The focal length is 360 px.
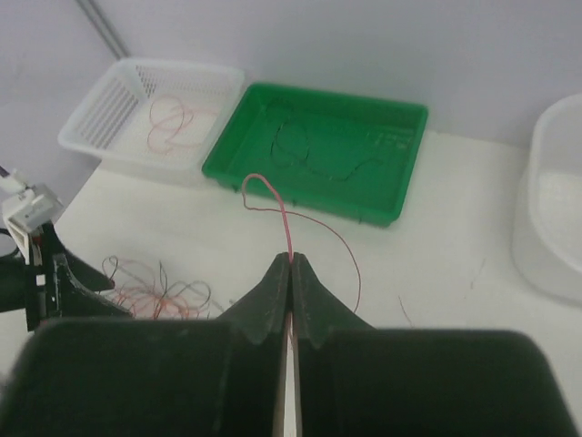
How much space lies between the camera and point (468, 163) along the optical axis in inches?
25.55

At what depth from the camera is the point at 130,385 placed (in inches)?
1.21

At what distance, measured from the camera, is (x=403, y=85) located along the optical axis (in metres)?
0.635

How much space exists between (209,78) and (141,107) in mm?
220

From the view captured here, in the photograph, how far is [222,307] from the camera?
60.0 cm

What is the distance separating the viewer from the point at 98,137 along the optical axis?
0.800 metres

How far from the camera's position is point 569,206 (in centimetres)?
57.0

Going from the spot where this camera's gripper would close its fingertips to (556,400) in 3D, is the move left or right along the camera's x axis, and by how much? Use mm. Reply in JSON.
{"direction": "right", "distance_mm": 24}

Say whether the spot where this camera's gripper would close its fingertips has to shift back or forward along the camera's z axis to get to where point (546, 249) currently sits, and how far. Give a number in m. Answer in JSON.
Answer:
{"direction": "forward", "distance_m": 0.273}

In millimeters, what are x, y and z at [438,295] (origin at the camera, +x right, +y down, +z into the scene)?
(227, 111, 546)

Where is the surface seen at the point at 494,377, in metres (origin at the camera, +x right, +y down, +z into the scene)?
(0.018, 0.014, 0.031)

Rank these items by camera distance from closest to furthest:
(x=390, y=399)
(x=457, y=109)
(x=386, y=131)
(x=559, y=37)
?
(x=390, y=399)
(x=559, y=37)
(x=457, y=109)
(x=386, y=131)

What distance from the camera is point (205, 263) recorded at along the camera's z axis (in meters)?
0.645

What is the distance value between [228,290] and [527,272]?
1.528 feet

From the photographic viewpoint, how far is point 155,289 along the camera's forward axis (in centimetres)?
63.9

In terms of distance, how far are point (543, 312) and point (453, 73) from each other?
15.49 inches

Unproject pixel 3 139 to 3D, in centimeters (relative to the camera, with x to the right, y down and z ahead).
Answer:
(-55.9, -16.2, 68.0)

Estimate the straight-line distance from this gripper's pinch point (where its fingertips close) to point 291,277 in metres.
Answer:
0.036

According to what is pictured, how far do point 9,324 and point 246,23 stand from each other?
0.716m

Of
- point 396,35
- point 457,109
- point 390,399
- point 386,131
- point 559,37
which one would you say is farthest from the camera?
point 386,131

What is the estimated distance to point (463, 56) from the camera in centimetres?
54.6

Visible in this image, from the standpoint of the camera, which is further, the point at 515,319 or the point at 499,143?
the point at 499,143

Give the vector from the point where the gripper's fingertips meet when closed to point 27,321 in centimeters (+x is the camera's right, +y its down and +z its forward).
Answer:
(-26.9, 8.3, 21.0)

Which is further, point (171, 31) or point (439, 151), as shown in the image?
point (171, 31)

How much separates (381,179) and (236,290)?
1.086ft

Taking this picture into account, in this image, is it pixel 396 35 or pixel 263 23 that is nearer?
pixel 396 35

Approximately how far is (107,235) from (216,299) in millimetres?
290
